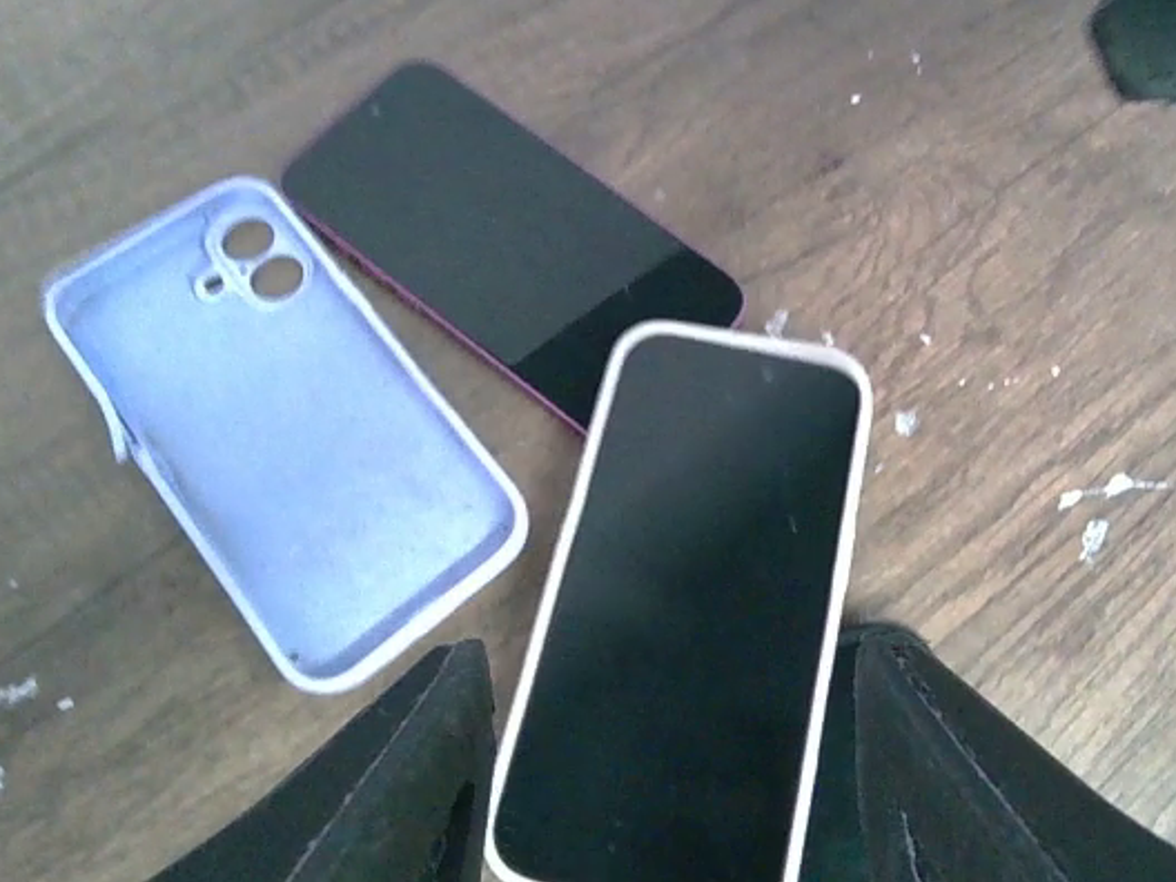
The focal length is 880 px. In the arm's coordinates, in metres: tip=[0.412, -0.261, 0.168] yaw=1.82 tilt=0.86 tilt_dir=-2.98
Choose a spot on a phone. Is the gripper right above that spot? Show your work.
Phone: at (655, 760)
Going straight down, the gripper lands at: (623, 731)
Gap right in the picture ≈ 0.008 m
Gap up in the picture ≈ -0.006 m
Picture right, in the arm's axes = (cos(yaw), sin(yaw)) = (cos(1.82), sin(1.82)) = (-0.247, 0.969)
Picture up, in the arm's axes = (-sin(yaw), cos(yaw)) = (-0.969, -0.247)
Move = gap right × picture right + gap up × picture up = 0.008 × (-0.247, 0.969) + (-0.006) × (-0.969, -0.247) = (0.004, 0.009) m
Target = tip + move = (0.412, -0.261) + (0.004, 0.009) = (0.416, -0.252) m
Distance to move = √(0.004² + 0.009²) = 0.010 m
Lined up (within 0.02 m)? 0.010 < 0.02, so yes
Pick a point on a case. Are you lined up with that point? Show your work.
Case: at (335, 493)
Going straight down, the gripper lands at: (623, 731)
Gap right in the picture ≈ -0.083 m
Gap up in the picture ≈ 0.064 m
Picture right, in the arm's axes = (cos(yaw), sin(yaw)) = (cos(1.82), sin(1.82)) = (-0.247, 0.969)
Picture up, in the arm's axes = (-sin(yaw), cos(yaw)) = (-0.969, -0.247)
Move = gap right × picture right + gap up × picture up = -0.083 × (-0.247, 0.969) + 0.064 × (-0.969, -0.247) = (-0.042, -0.096) m
Target = tip + move = (0.412, -0.261) + (-0.042, -0.096) = (0.370, -0.357) m
Distance to move = √((-0.042)² + (-0.096)²) = 0.105 m
Lined up (within 0.02 m)? 0.105 ≥ 0.02, so no
